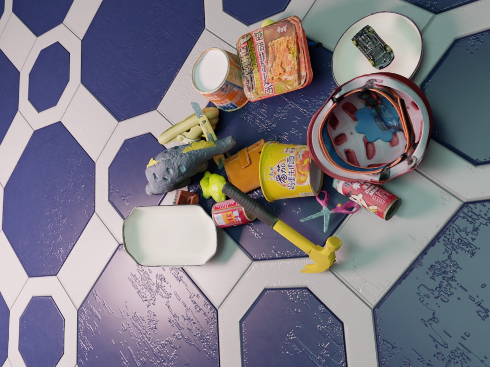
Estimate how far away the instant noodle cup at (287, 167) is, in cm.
103.5
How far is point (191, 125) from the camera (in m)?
1.23
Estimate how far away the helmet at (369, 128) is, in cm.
92.9
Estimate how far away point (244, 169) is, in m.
1.15
